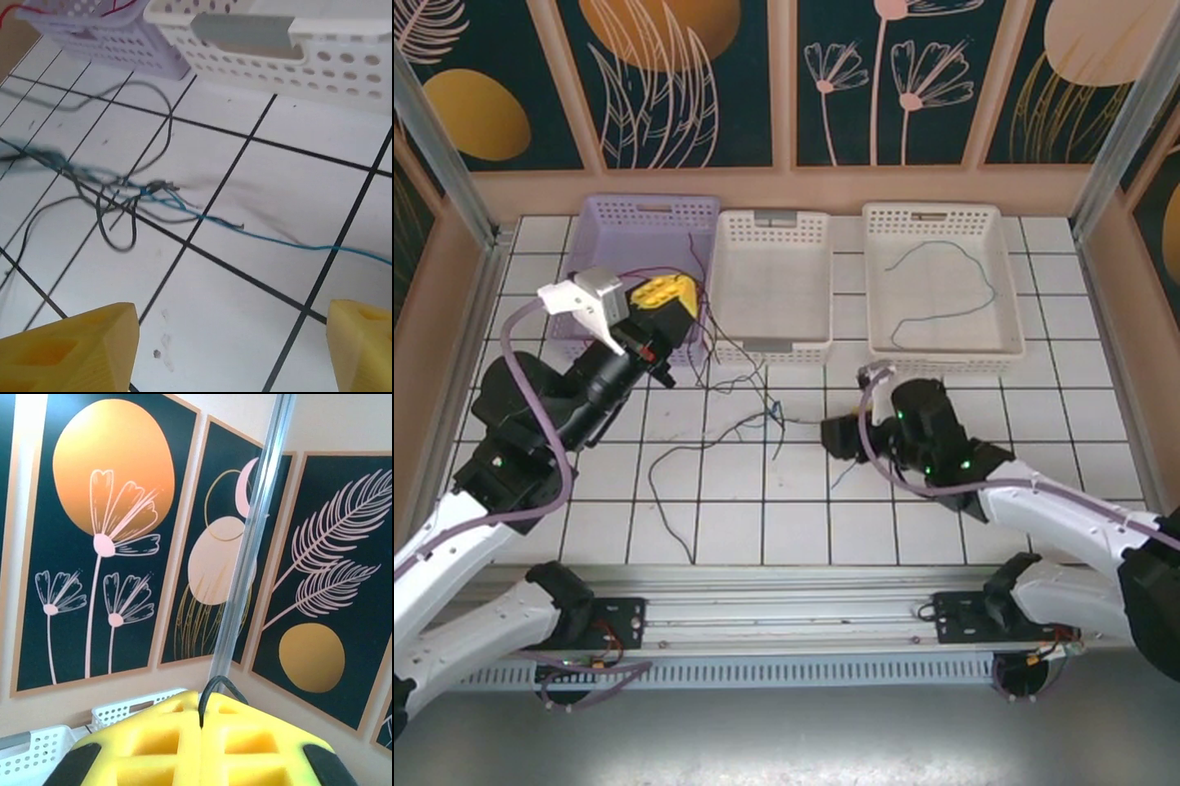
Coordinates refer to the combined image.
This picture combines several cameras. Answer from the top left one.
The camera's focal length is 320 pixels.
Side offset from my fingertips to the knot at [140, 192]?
My estimate is 7.9 centimeters to the left.
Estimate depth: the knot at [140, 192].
Close to 28.9 centimeters.
